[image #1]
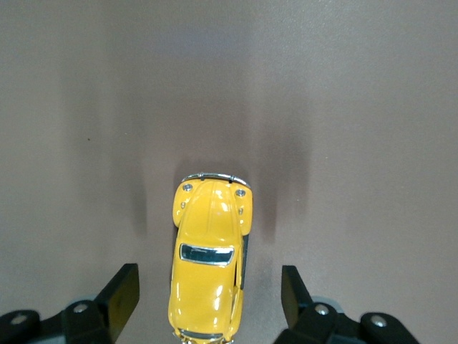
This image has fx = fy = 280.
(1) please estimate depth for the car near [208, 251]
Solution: I'd say 14.9 cm.
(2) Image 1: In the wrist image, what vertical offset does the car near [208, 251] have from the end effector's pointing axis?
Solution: The car near [208, 251] is 1.9 cm up.
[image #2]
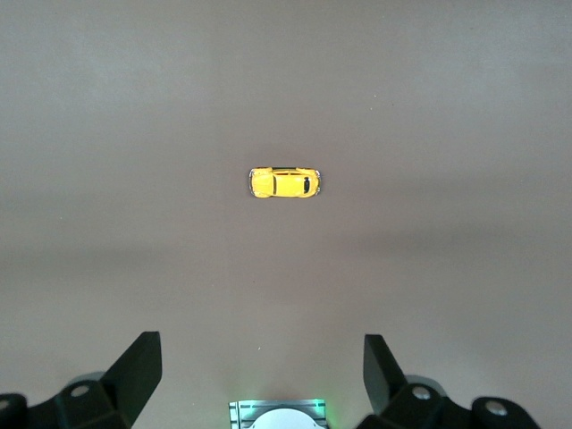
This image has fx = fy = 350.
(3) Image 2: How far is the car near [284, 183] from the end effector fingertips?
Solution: It's 38.3 cm.
